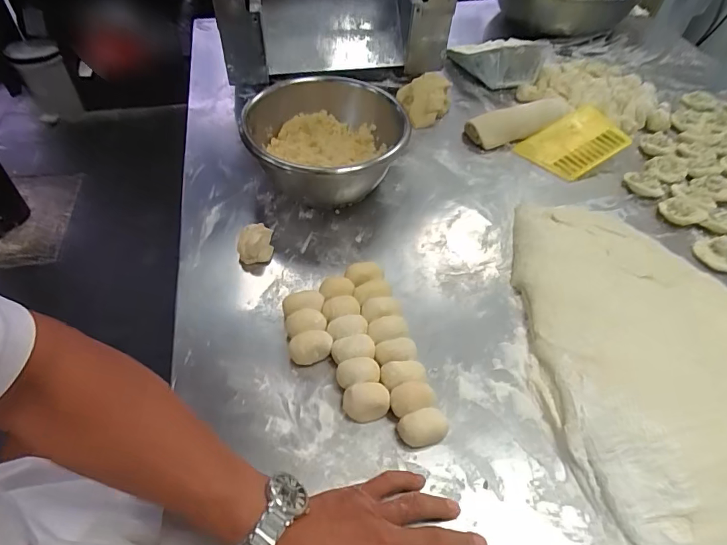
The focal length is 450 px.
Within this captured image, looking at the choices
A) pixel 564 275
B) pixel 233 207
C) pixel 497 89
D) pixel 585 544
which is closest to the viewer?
pixel 585 544

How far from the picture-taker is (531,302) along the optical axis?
0.58m

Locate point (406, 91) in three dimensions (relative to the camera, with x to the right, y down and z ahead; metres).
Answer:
(0.079, -0.344, 0.864)

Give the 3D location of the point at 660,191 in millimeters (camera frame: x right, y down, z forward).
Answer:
(477, -130, 761)

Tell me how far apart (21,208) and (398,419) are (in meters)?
2.06

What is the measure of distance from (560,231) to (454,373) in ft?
0.88

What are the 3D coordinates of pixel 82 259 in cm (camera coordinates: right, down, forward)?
(-124.6, -5.7, 192.1)

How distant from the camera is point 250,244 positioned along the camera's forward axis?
0.59 meters

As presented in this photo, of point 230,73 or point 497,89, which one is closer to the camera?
point 230,73

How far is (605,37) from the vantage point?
46.14 inches

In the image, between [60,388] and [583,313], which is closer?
[60,388]

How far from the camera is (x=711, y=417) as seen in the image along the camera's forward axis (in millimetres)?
461

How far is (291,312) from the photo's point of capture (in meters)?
0.54

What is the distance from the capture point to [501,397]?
0.52 metres

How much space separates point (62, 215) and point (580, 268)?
6.649 ft

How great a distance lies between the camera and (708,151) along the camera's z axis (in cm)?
83.6

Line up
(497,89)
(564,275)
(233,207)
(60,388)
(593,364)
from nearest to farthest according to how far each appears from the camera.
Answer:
1. (60,388)
2. (593,364)
3. (564,275)
4. (233,207)
5. (497,89)

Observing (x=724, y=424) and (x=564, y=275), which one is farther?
(x=564, y=275)

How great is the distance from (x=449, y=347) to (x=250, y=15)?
2.143 feet

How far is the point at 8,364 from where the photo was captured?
28.0 cm

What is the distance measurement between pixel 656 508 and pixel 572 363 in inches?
5.75

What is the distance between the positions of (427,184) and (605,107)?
0.41 meters

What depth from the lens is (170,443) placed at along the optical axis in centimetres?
33.3
